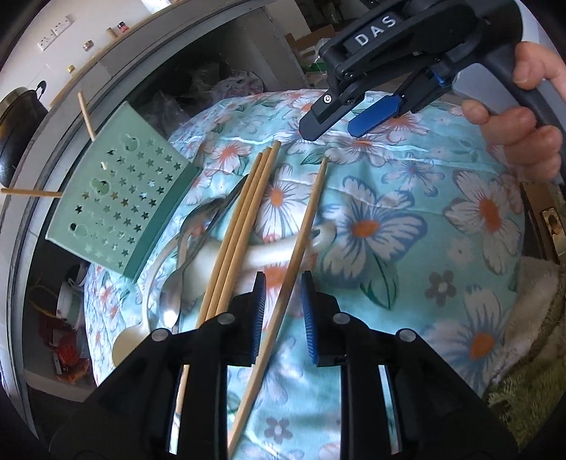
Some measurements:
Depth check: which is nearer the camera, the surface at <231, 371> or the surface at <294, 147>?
the surface at <231, 371>

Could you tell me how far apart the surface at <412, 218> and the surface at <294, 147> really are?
13.1 centimetres

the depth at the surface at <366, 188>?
14.7 centimetres

